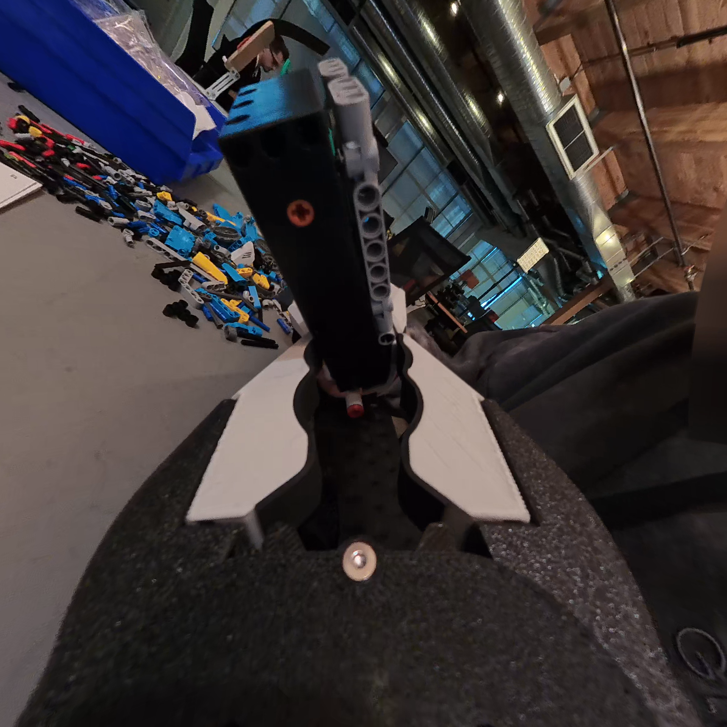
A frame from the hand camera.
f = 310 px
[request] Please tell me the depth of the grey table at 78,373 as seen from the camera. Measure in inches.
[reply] 6.7
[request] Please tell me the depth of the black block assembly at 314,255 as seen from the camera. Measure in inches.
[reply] 3.7
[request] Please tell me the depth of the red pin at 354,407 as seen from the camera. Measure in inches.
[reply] 5.6
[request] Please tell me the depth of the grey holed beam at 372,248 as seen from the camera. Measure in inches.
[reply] 3.9
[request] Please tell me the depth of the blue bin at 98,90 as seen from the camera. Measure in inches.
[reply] 12.9
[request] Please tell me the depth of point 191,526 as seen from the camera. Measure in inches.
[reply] 2.4
